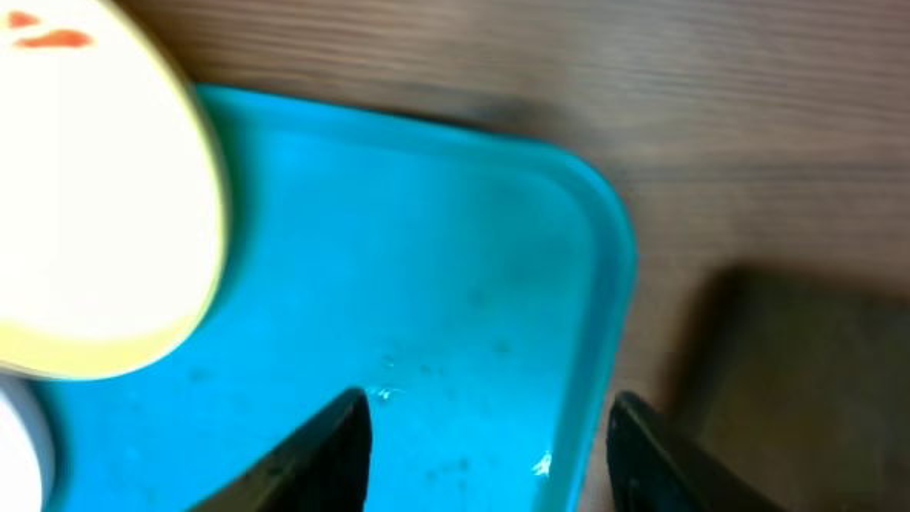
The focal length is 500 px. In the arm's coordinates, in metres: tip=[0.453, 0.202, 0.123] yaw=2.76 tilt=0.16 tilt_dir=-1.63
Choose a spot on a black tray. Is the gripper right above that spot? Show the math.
Black tray: at (830, 374)
Spot straight below the gripper: (503, 235)
Gap right in the picture: about 0.144 m
Gap up in the picture: about -0.059 m
Picture right, in the arm's axes = (cos(yaw), sin(yaw)) = (cos(2.76), sin(2.76)) = (-0.928, 0.372)
Picture up, in the arm's axes = (-sin(yaw), cos(yaw)) = (-0.372, -0.928)
Move = gap right * picture right + gap up * picture up = 0.144 * (-0.928, 0.372) + (-0.059) * (-0.372, -0.928) = (-0.112, 0.108) m
Target = tip + move = (0.453, 0.202) + (-0.112, 0.108) = (0.341, 0.310) m
Length of the move = sqrt((-0.112)^2 + 0.108^2) = 0.156 m
Lined up (within 0.02 m)? 0.156 >= 0.02, so no
